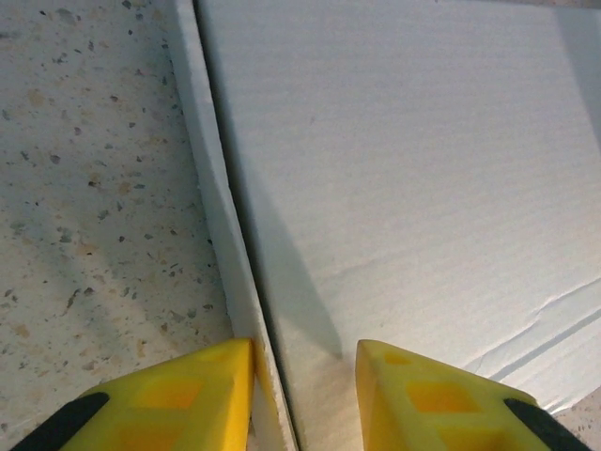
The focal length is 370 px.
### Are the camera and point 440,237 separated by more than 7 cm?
Yes

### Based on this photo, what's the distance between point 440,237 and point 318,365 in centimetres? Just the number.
6

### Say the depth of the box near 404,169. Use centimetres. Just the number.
11

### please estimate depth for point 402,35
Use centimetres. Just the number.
12

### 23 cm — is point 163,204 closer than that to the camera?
Yes

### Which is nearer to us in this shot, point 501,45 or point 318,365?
point 318,365

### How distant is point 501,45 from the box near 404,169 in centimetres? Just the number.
7

